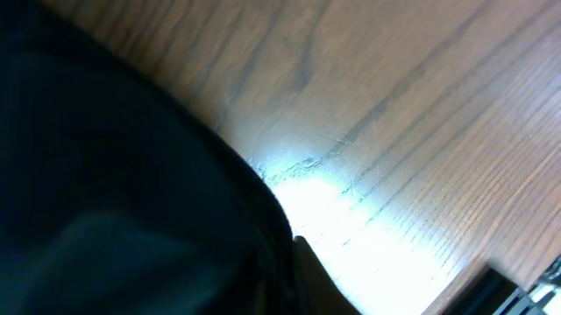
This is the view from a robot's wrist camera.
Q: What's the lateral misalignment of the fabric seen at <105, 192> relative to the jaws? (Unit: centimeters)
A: That's 7.4 cm left.
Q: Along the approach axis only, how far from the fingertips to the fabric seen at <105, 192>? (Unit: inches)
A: Something like 1.3 in.
